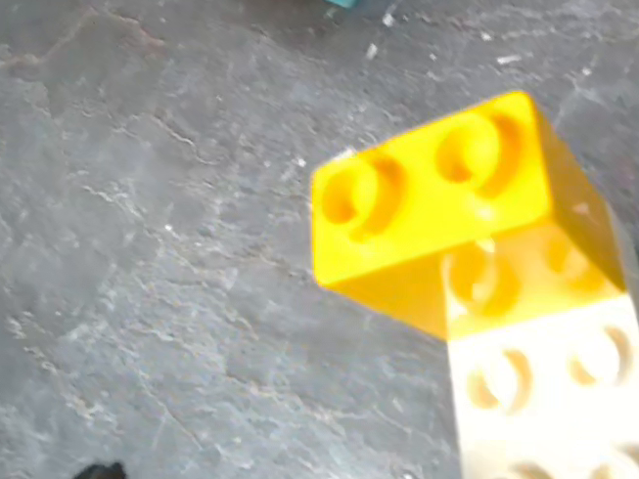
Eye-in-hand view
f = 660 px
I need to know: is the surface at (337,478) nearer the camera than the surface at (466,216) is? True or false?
False.
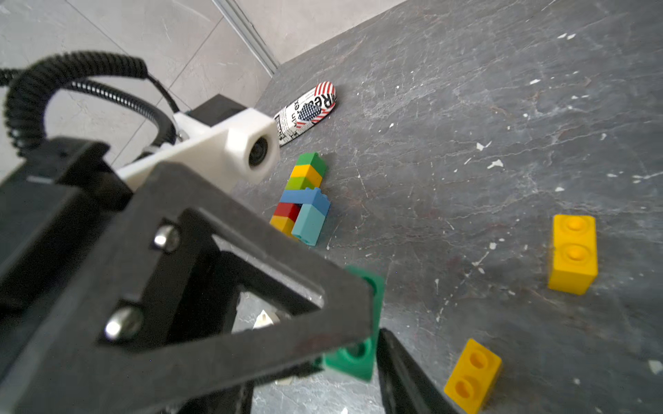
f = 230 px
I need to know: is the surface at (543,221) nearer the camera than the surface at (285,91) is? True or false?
True.
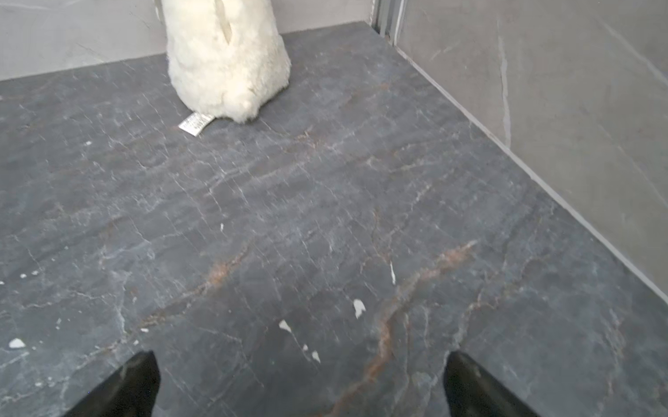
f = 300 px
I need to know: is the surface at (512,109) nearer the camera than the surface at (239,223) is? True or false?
False.
